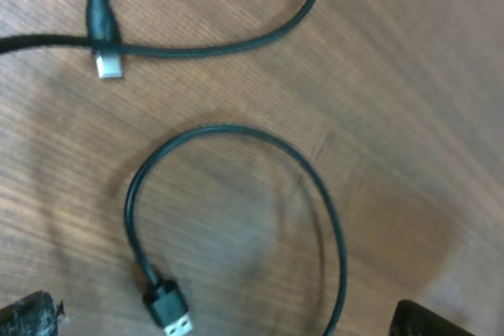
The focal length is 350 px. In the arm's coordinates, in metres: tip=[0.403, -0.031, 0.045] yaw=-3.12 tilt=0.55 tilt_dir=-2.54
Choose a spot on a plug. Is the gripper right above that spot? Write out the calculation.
Plug: at (164, 298)
Spot straight below the gripper: (161, 248)
Error right in the picture ~ -0.002 m
Error up in the picture ~ -0.017 m
Picture right, in the arm's axes = (cos(yaw), sin(yaw)) = (cos(-3.12), sin(-3.12)) = (-1.000, -0.022)
Picture up, in the arm's axes = (-sin(yaw), cos(yaw)) = (0.022, -1.000)
Move = error right * picture right + error up * picture up = -0.002 * (-1.000, -0.022) + (-0.017) * (0.022, -1.000) = (0.002, 0.017) m
Goal = tip + move = (0.403, -0.031) + (0.002, 0.017) = (0.405, -0.014) m
Distance to move = sqrt(0.002**2 + 0.017**2) = 0.017 m
Lined up (within 0.02 m)? 0.017 < 0.02, so yes
